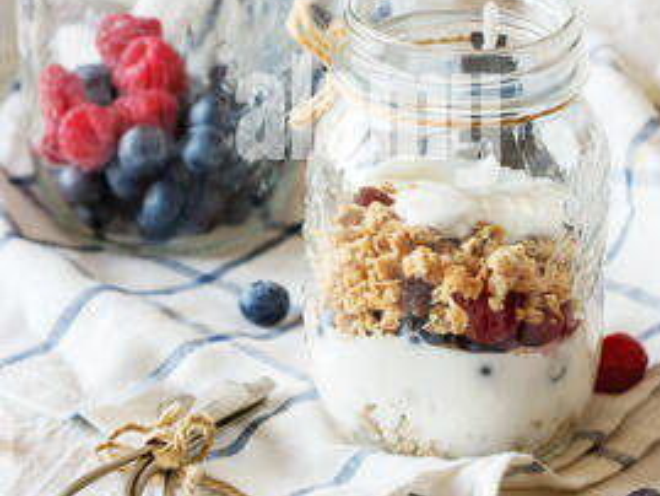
Query: Which is the closer of the two, the raspberry @ (150, 67) or the glass mason jar @ (455, 217)?
Result: The glass mason jar.
Query: Which is the closer of the two, the surface at (202, 42) or the surface at (514, 227)?
Result: The surface at (514, 227).
Query: In this picture, how far from the camera is the metal spoon @ (141, 477)? Round it.
Result: 71 cm.
Query: Give me the depth of the surface at (322, 408). Round it.
Result: 75 cm.
Query: What's the distance from my viewpoint to the surface at (644, 281)? Round it.
Result: 81 cm.
Query: What's the length of the vector from the glass mason jar @ (455, 217) to the raspberry @ (150, 67)? Round it.
Result: 16 cm.
